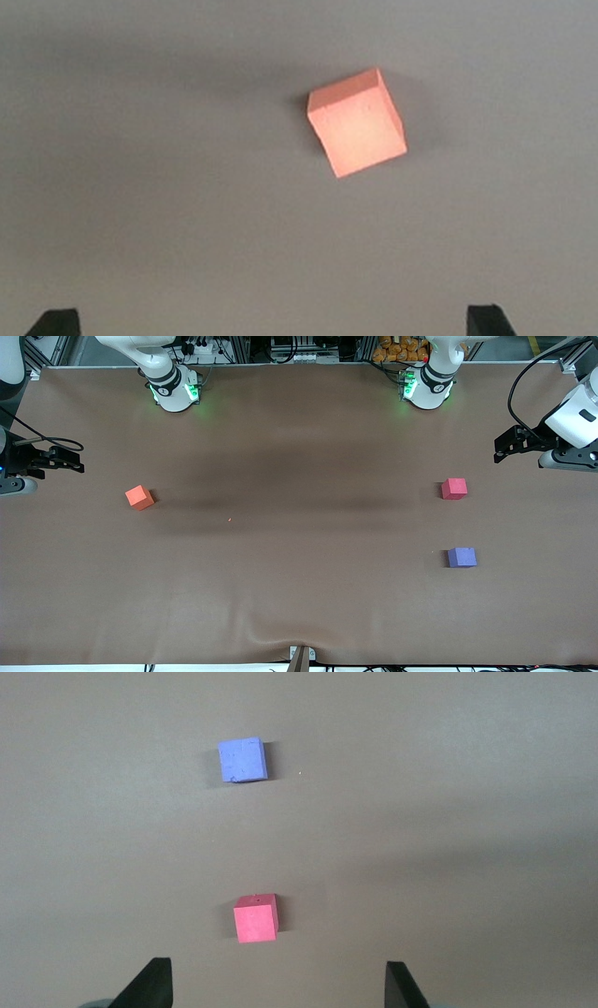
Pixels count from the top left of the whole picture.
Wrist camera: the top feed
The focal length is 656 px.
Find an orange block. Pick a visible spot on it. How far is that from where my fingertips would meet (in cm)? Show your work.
Where the fingertips would meet: at (275, 316), depth ≈ 16.4 cm
Orange block: at (358, 121), depth ≈ 51.4 cm
Ahead = object depth − fingertip depth = 51.4 − 16.4 = 35.0 cm
Right of the fingertips ≈ 4.3 cm
Down from the fingertips ≈ -2.7 cm
Total distance = √(ahead² + right² + down²) = √(35.0² + 4.3² + (-2.7)²) = 35.4 cm
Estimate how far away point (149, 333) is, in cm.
65.3
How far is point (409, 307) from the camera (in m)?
0.63
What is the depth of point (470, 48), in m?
0.56
